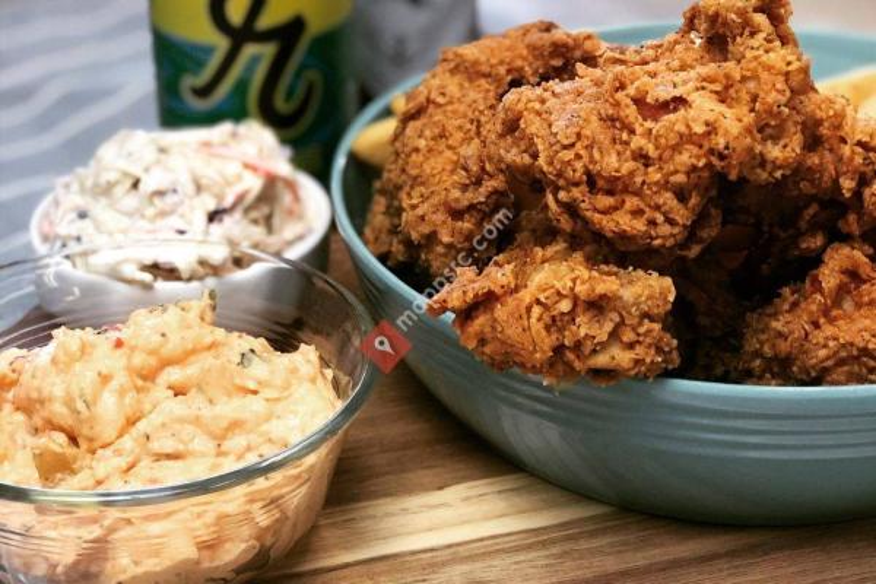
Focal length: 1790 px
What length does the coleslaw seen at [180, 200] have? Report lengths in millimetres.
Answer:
roughly 80 millimeters
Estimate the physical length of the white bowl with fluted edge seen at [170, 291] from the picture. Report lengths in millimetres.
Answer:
roughly 84 millimeters
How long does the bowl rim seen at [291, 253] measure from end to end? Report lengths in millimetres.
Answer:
roughly 98 millimeters
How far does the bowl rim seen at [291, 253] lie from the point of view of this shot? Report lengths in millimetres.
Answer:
roughly 556 millimeters
